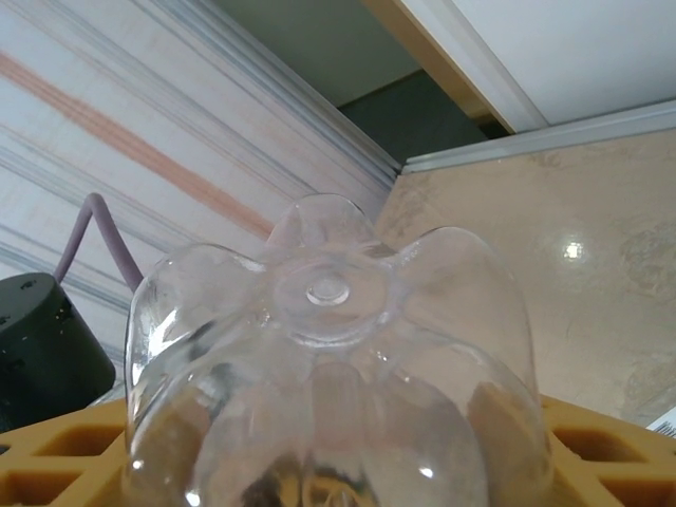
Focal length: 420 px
Can you measure the spot at pixel 673,357 to the spot at pixel 82,387?
a) 17 inches b) 8 inches c) 4 inches d) 2 inches
=> a) 17 inches
Need depth of the spot at pixel 248,72 from the camera.
a) 29 inches b) 42 inches
=> a) 29 inches
When you look at this picture and think about how far things are from the camera, which would you say is nearer, the spot at pixel 275,76 or the spot at pixel 513,60?
a) the spot at pixel 275,76 b) the spot at pixel 513,60
=> b) the spot at pixel 513,60
Is the spot at pixel 618,129 more than 10 inches from where the picture was taken?
a) Yes b) No
=> a) Yes
